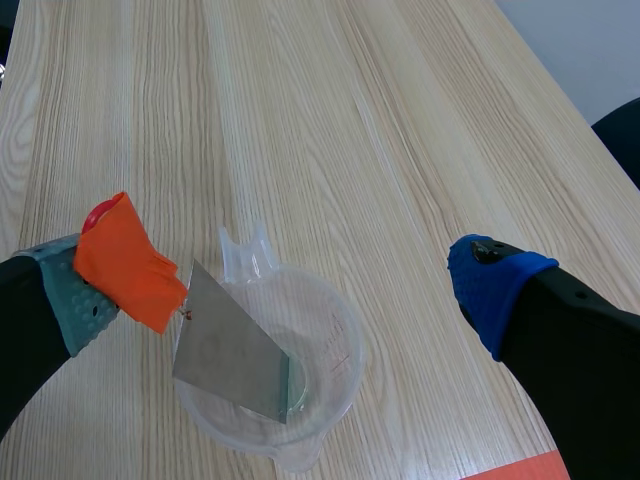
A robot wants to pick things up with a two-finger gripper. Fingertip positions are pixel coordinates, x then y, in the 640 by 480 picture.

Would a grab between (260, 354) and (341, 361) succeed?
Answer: No

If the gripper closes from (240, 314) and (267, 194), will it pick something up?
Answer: No

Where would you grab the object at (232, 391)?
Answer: [[135, 364], [279, 310]]

